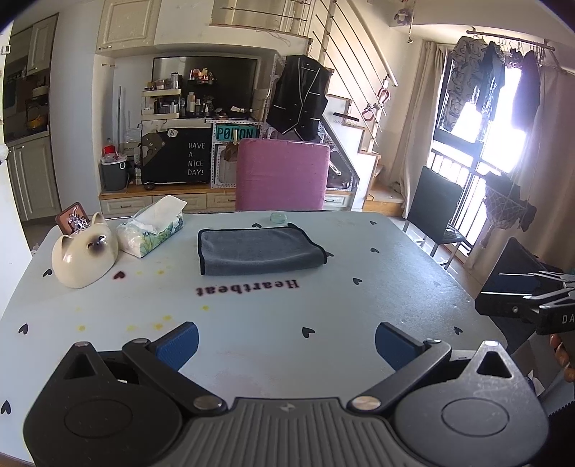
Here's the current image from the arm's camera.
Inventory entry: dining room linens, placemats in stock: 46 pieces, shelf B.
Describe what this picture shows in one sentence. A gripper reaches over a white table holding a few household items, with a kitchen area, a staircase and hanging laundry in the background.
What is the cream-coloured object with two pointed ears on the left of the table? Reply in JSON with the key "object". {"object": "cat-shaped bowl"}
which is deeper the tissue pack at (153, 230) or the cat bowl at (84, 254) tissue pack
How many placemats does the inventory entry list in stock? 46 pieces
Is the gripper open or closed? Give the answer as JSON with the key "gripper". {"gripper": "open"}
